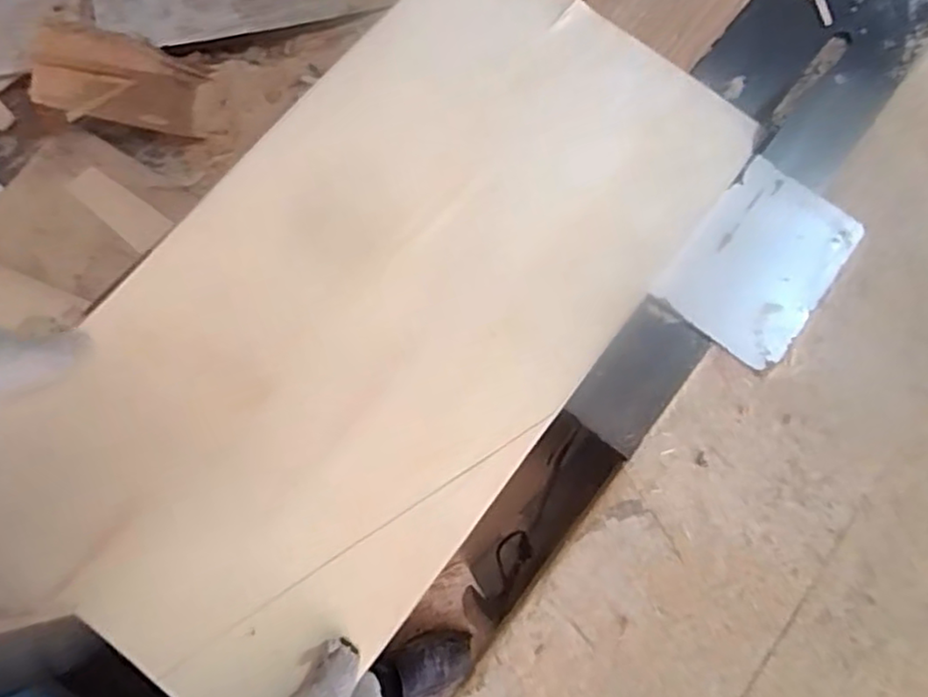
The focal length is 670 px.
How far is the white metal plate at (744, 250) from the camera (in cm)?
55.5
